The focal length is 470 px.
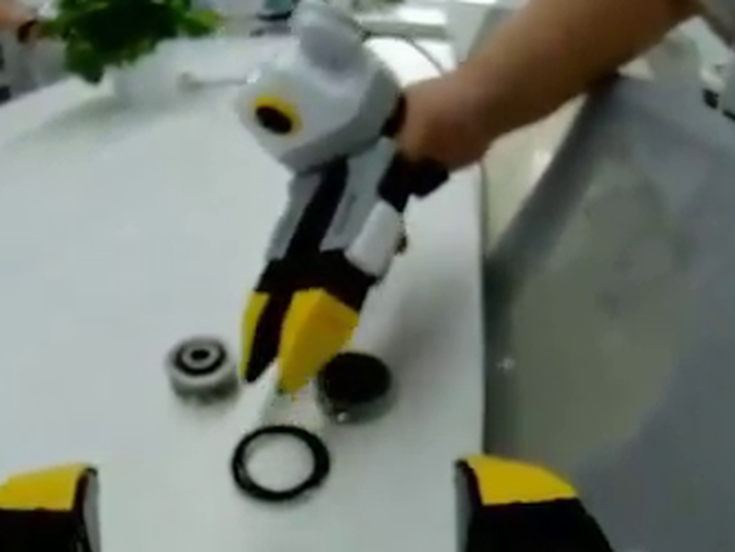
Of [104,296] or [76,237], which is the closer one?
[104,296]

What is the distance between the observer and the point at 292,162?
10.53 inches

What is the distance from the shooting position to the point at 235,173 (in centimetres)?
51.9

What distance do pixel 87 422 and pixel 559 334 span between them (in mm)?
304

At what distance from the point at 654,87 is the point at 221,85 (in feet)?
3.01

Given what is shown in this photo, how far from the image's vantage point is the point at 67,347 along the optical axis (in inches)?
10.52

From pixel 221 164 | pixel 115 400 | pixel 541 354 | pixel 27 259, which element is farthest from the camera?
pixel 221 164

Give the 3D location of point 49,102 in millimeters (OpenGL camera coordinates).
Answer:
(-774, 436, -912)

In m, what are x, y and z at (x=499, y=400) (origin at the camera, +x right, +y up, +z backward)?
(0.099, -0.090, -0.327)

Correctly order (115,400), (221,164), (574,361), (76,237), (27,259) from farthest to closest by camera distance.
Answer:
(221,164) → (76,237) → (27,259) → (574,361) → (115,400)

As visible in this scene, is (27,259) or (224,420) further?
(27,259)

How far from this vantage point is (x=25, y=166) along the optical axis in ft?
1.78

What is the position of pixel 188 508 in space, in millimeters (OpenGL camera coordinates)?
(-80, -114, -193)

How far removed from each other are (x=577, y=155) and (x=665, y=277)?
132 millimetres

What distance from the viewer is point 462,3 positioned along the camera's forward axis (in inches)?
170.93

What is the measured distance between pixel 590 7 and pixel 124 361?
15.24 inches

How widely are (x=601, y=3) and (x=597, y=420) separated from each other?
0.26 meters

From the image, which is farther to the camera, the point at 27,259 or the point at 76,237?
the point at 76,237

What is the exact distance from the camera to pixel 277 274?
9.81 inches

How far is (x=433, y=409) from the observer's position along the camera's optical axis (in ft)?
0.86

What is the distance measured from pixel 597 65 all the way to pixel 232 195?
0.37 m

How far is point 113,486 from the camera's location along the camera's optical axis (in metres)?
0.19

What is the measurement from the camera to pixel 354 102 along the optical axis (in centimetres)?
22.2
